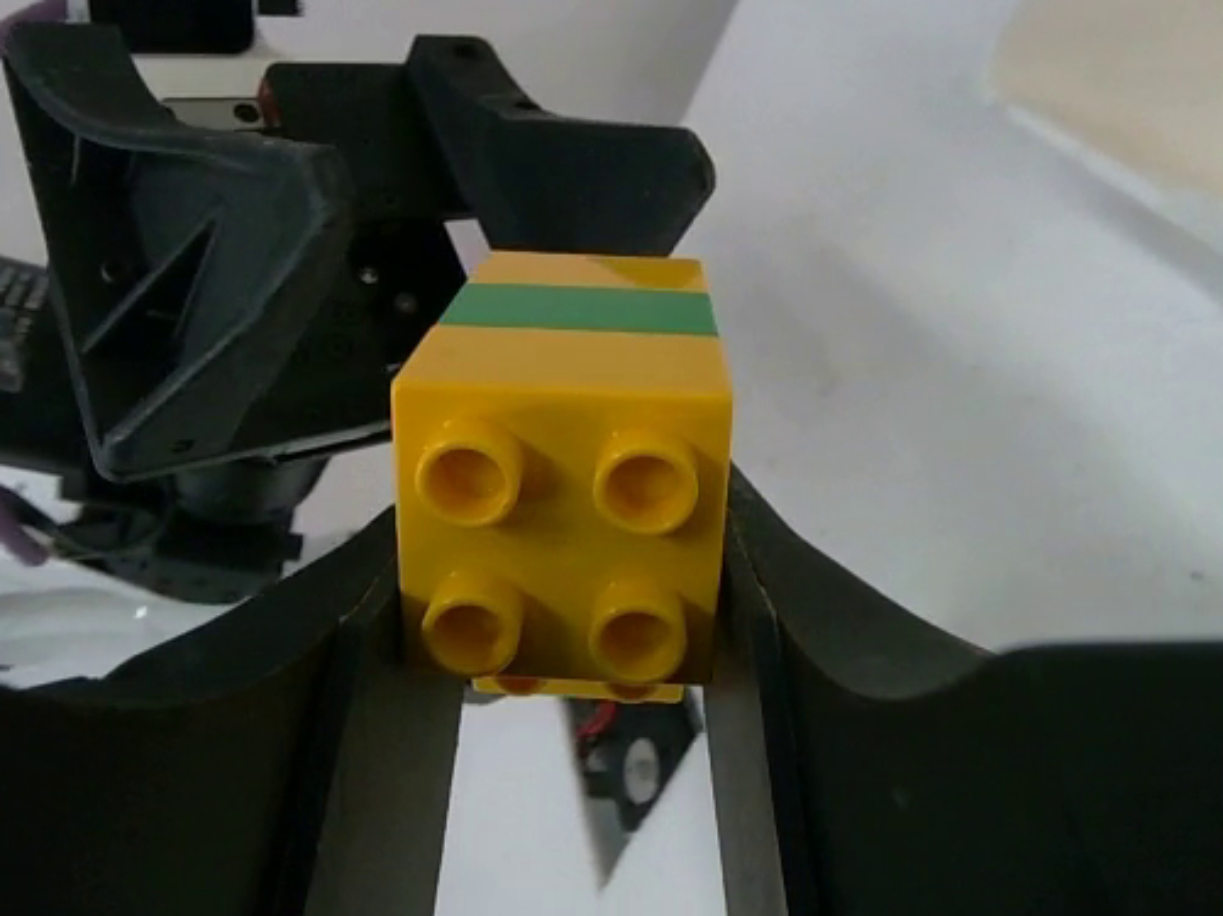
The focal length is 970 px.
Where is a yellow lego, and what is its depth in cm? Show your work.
Pixel: (562, 404)
Edge pixels: (399, 473), (726, 473)
Span in pixels = 726 - 399 = 327 px
Actual span ~ 3.1 cm
Depth = focal length * actual span / span in pixels = 970 * 3.1 / 327 = 9.2 cm
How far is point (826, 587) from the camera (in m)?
0.09
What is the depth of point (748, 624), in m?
0.08
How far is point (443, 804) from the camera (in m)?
0.11
